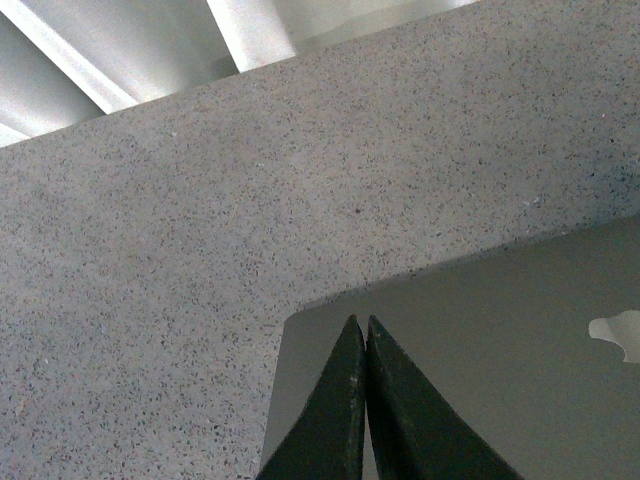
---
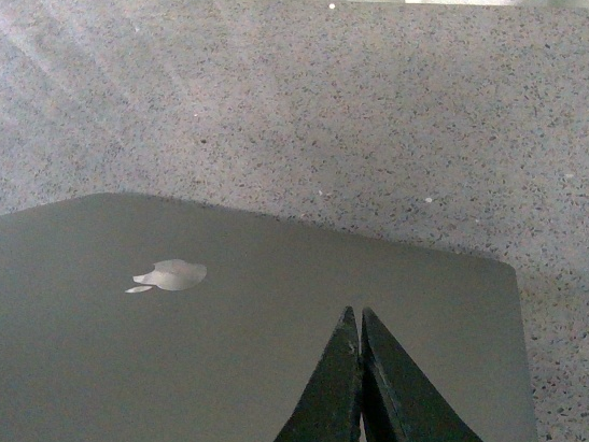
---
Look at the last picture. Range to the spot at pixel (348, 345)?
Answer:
about 0.082 metres
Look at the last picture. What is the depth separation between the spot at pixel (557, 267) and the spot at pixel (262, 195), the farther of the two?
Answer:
about 0.077 metres
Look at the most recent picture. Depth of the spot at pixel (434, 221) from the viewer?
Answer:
about 0.270 metres
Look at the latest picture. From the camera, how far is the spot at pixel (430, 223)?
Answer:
about 0.270 metres
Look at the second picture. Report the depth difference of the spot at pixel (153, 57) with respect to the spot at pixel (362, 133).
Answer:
about 0.101 metres
